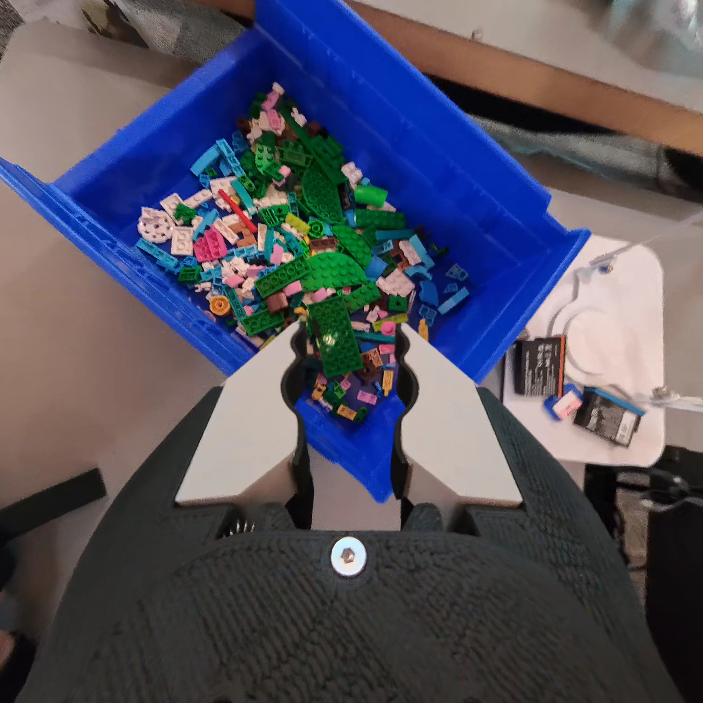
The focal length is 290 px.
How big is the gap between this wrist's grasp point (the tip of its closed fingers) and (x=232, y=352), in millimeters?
81

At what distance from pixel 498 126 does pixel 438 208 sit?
150 millimetres

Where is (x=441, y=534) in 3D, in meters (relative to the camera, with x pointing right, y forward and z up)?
(0.016, 0.053, -0.033)

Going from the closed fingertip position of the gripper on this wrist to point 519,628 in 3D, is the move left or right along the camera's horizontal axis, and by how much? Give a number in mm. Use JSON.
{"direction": "right", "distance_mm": 24}

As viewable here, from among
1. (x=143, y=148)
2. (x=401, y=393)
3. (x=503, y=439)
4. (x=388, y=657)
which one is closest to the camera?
(x=388, y=657)

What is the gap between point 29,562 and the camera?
218 millimetres

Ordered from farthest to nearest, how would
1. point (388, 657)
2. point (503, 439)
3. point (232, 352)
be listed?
1. point (232, 352)
2. point (503, 439)
3. point (388, 657)

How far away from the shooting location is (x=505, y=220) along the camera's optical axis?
0.715 feet

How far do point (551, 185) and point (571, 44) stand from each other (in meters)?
0.106

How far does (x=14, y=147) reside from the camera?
247mm

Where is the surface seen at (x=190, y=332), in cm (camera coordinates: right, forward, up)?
(-8.4, 15.5, 1.0)

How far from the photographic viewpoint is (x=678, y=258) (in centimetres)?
31.3

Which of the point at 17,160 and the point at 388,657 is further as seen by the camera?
the point at 17,160

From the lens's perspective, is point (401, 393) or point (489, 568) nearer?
point (489, 568)

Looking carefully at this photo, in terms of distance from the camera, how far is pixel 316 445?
15.6 cm

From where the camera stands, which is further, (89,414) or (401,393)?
(89,414)

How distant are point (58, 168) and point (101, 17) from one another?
0.286 meters

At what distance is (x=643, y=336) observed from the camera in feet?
0.958

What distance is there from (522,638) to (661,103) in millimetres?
394

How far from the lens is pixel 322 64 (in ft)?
0.714

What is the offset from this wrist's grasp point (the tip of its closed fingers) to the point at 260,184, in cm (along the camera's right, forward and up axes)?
(-8.0, 10.7, 13.4)

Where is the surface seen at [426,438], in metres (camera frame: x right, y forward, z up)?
(0.019, 0.076, -0.022)

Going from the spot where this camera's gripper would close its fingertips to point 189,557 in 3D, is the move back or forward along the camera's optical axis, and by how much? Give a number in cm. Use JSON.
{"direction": "back", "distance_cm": 10.2}

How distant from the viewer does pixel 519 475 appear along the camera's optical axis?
67 mm

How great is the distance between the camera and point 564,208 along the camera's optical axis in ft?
0.990

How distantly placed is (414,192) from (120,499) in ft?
0.889
